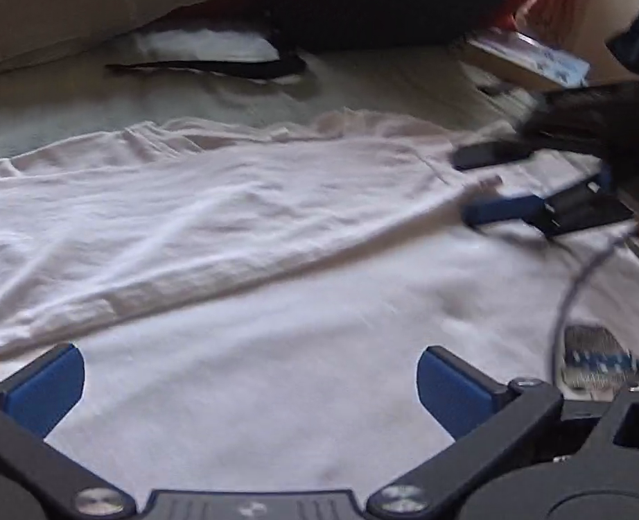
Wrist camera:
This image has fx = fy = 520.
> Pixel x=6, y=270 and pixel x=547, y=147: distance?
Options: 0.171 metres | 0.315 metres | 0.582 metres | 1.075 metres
0.315 metres
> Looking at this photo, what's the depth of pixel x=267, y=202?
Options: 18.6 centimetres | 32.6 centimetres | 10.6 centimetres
32.6 centimetres
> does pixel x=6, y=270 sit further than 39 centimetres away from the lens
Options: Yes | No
No
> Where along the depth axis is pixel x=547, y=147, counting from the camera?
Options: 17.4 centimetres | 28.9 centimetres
28.9 centimetres
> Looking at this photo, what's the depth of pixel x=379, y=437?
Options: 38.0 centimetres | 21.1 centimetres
21.1 centimetres
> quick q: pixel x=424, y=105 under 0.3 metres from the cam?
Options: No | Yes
No
